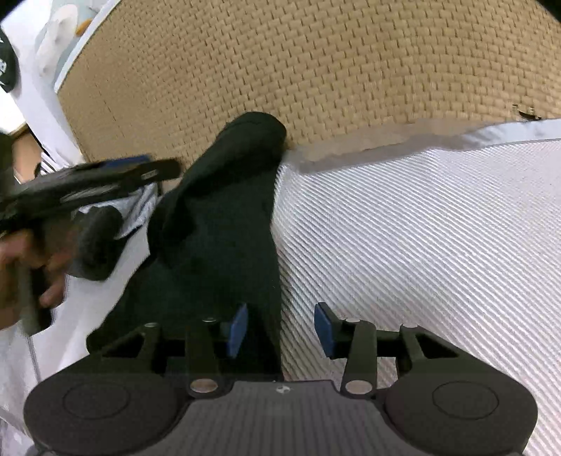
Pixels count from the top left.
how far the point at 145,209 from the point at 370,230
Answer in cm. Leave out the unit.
40

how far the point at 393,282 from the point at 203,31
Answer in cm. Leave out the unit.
37

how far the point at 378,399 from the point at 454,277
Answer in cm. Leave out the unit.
14

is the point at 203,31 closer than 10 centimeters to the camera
No

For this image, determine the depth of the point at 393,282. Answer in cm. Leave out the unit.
17

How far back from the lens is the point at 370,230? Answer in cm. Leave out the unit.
21

